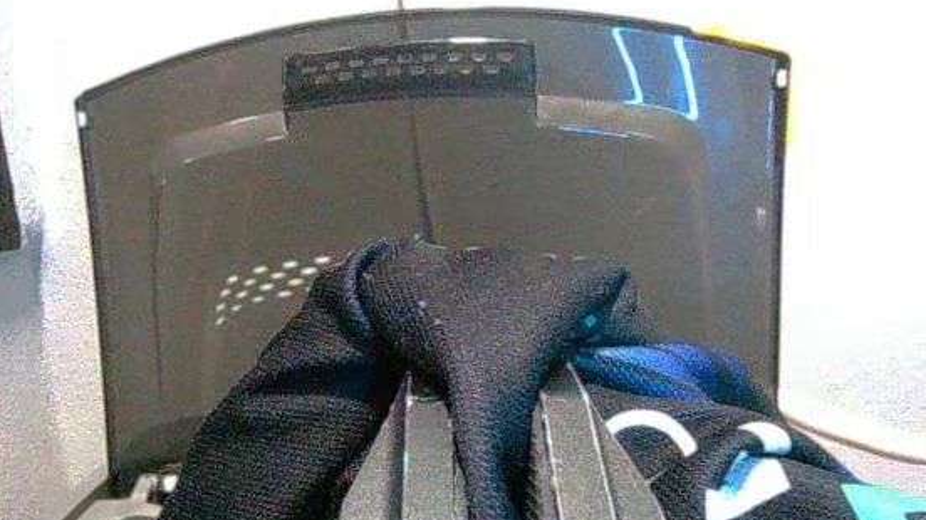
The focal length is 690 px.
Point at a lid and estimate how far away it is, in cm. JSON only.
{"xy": [245, 160], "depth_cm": 40.5}
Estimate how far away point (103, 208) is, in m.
0.43
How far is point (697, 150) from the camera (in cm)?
37.9
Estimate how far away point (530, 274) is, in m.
0.11
